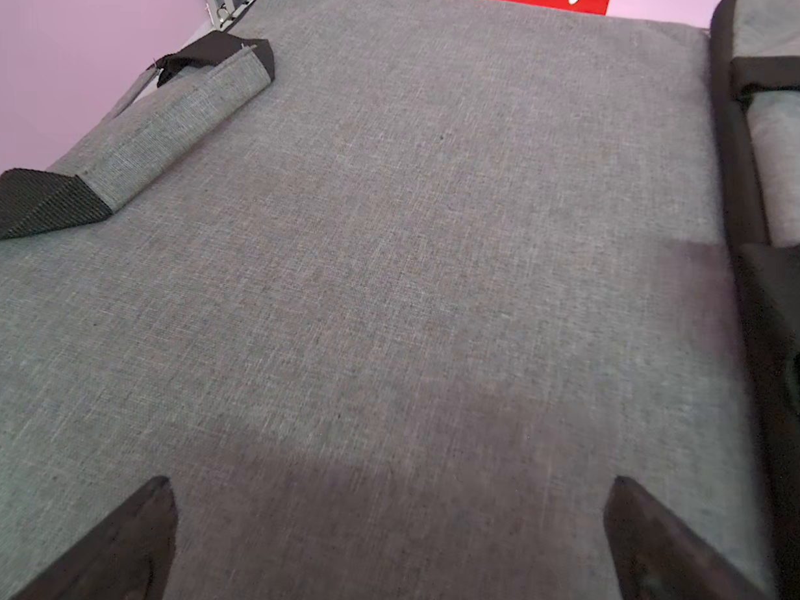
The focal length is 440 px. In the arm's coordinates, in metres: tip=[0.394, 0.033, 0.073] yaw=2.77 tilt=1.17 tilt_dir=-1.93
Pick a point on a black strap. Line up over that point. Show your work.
Black strap: pixel (32, 202)
Spot straight below the gripper: (401, 521)
Offset right in the image ≈ -0.146 m
Offset up in the image ≈ 0.103 m
Image right, in the arm's axes = (cos(yaw), sin(yaw)) = (cos(2.77), sin(2.77)) = (-0.932, 0.363)
Image up, in the arm's axes = (-sin(yaw), cos(yaw)) = (-0.363, -0.932)
Move = offset right × image right + offset up × image up = -0.146 × (-0.932, 0.363) + 0.103 × (-0.363, -0.932) = (0.099, -0.149) m
Target = tip + move = (0.394, 0.033) + (0.099, -0.149) = (0.493, -0.116) m
Distance to move = √(0.099² + (-0.149)²) = 0.179 m
Lined up before moving (within 0.02 m)? 0.179 ≥ 0.02, so no
